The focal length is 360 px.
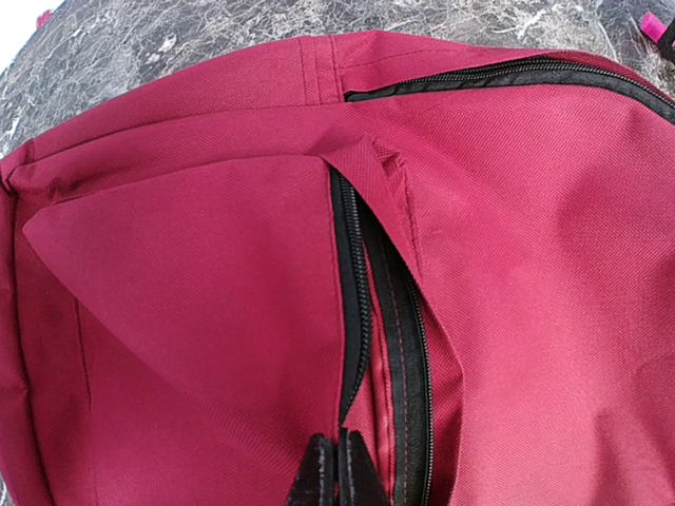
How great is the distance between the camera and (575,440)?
136 mm

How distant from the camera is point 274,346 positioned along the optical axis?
0.127m

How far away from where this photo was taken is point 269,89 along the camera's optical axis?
0.166 m

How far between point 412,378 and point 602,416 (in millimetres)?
110

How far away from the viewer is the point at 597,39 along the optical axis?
19.0 centimetres

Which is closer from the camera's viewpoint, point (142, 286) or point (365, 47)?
point (142, 286)

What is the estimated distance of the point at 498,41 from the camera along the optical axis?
19.3 centimetres

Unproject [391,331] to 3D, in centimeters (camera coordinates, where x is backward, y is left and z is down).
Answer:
(-14.0, -2.5, 3.1)

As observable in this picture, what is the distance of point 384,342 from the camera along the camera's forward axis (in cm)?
14.0

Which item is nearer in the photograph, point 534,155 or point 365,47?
point 534,155

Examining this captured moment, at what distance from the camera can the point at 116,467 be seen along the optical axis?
0.451 feet

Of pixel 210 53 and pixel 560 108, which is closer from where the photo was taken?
pixel 560 108

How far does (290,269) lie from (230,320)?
30 millimetres

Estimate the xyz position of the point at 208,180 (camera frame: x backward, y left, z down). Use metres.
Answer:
(-0.144, 0.050, -0.031)

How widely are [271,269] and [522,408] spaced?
130 millimetres

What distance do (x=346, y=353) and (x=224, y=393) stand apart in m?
0.049

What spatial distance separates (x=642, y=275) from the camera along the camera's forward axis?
0.118 m

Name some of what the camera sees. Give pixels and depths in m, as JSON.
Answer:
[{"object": "student bag", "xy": [190, 316], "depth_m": 0.132}]
